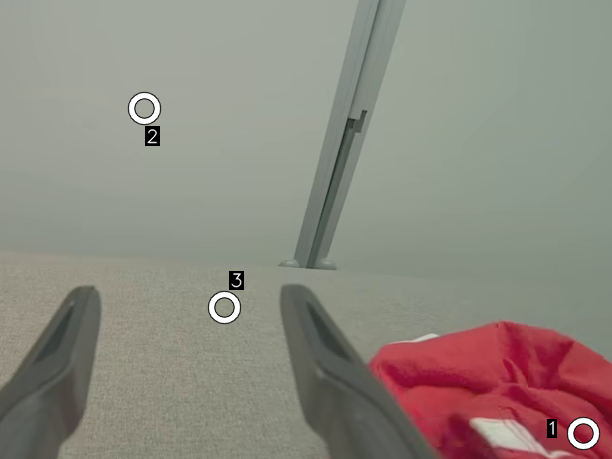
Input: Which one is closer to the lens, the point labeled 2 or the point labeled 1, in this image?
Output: point labeled 1
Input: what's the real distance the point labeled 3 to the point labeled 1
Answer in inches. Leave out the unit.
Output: 9.6
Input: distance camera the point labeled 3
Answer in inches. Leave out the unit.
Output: 14.9
